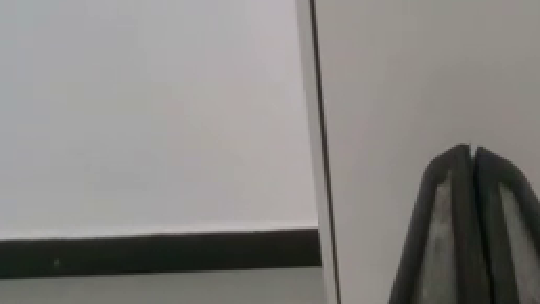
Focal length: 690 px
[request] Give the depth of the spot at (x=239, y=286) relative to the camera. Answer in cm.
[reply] 103.4 cm
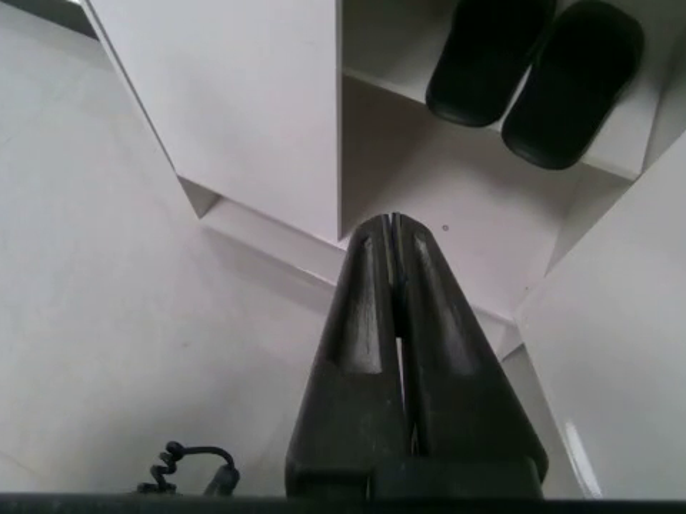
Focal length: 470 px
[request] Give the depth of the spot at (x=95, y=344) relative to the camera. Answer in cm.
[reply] 77.5 cm
